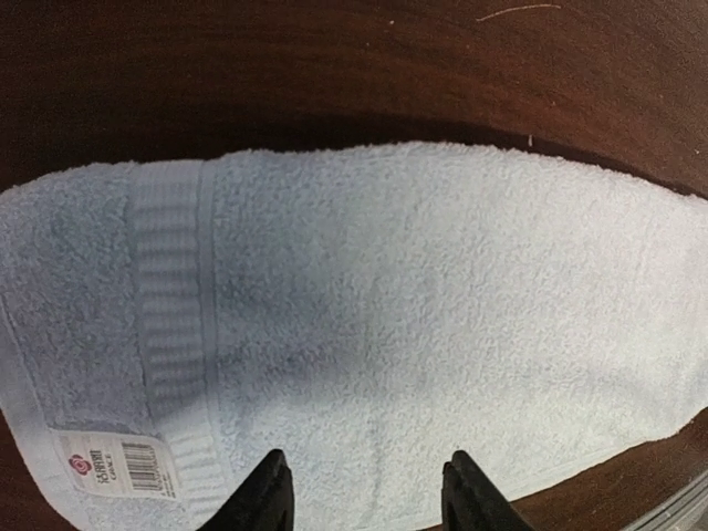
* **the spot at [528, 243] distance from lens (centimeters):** 13.9
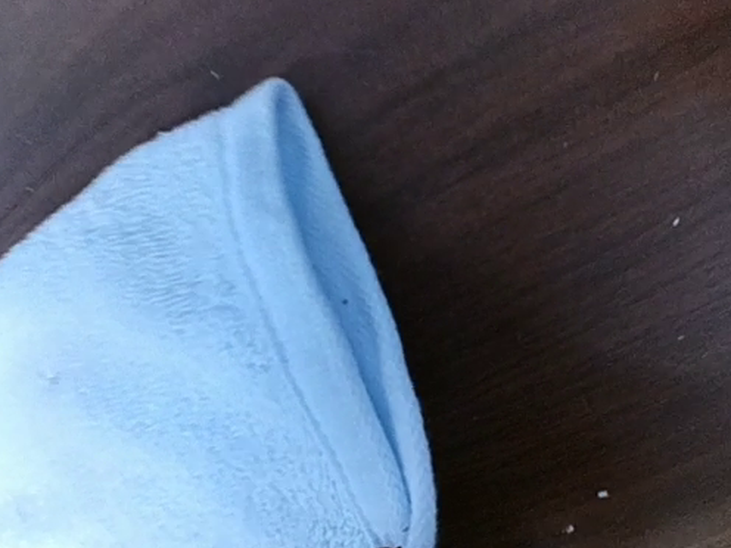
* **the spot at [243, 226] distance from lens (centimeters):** 10.7
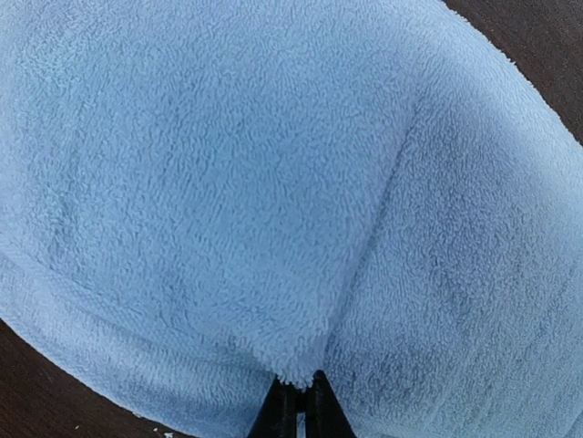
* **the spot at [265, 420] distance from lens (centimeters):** 6.3
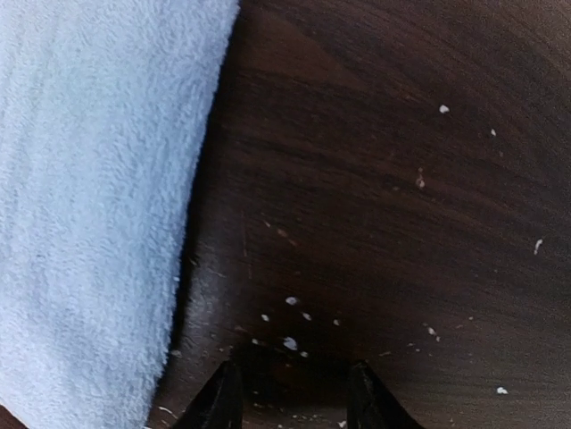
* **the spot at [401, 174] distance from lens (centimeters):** 8.7
